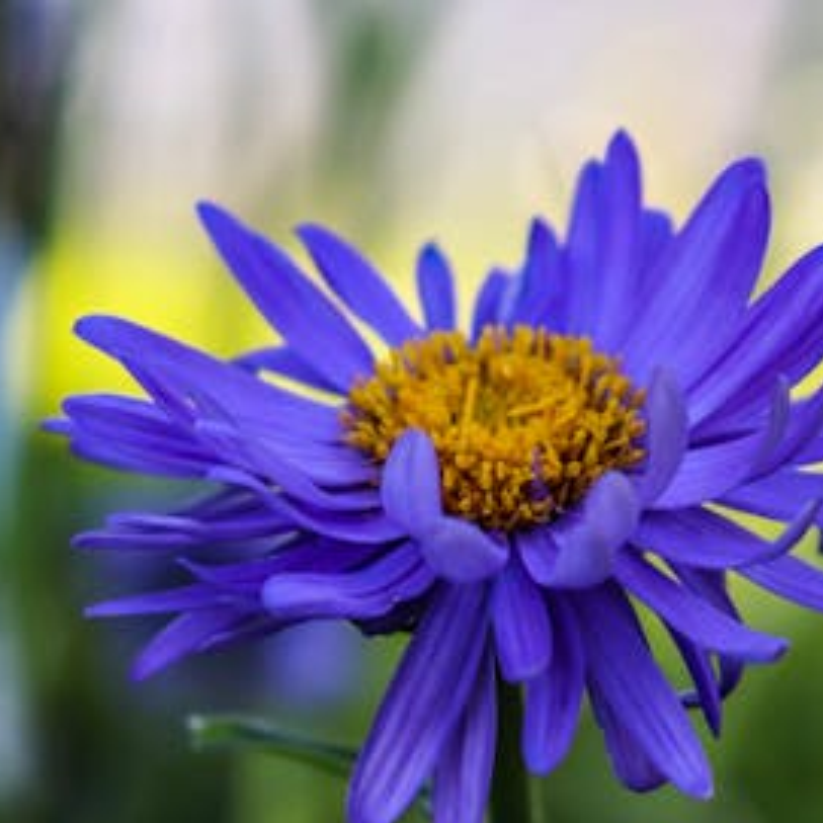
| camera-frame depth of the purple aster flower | 6 inches |
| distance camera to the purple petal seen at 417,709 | 6 inches |
